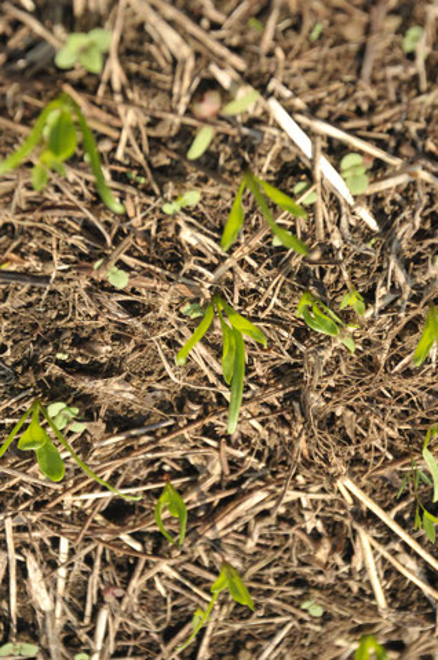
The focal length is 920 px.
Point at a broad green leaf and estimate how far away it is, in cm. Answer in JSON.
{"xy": [237, 382], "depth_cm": 34.3}
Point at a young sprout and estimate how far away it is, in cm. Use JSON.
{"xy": [229, 350], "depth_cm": 34.2}
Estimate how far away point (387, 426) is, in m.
0.379
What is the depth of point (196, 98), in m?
0.320
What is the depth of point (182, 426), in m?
0.382
